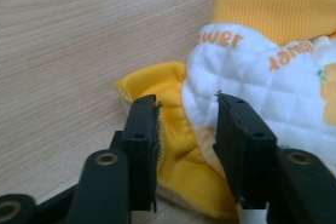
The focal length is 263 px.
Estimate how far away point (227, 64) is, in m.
0.093
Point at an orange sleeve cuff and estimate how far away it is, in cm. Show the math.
Location: (179, 133)
Edge pixels: (146, 66), (200, 212)
Size in pixels = √((200 - 146)² + (212 - 66)²) = 156 px
True size ≈ 5.9 cm
Distance = focal length × true size / size in pixels = 263 × 5.9 / 156 = 9.9 cm
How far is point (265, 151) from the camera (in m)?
0.069
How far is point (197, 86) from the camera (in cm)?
9.5
